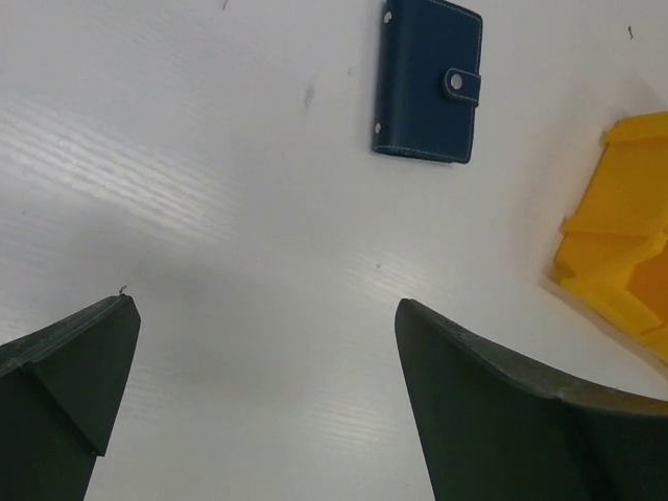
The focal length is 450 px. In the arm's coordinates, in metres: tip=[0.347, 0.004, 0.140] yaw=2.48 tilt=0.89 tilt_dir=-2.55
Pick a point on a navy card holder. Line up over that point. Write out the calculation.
Navy card holder: at (430, 41)
Spot straight below the gripper: (194, 270)
Gap right in the image ≈ 0.154 m
Gap up in the image ≈ 0.150 m
Image right, in the arm's axes = (cos(yaw), sin(yaw)) = (cos(2.48), sin(2.48)) = (-0.789, 0.614)
Image up, in the arm's axes = (-sin(yaw), cos(yaw)) = (-0.614, -0.789)
Move = gap right × image right + gap up × image up = 0.154 × (-0.789, 0.614) + 0.150 × (-0.614, -0.789) = (-0.214, -0.024) m
Target = tip + move = (0.347, 0.004) + (-0.214, -0.024) = (0.133, -0.020) m
Distance to move = √((-0.214)² + (-0.024)²) = 0.215 m
Lined up before moving (within 0.02 m)? 0.215 ≥ 0.02, so no
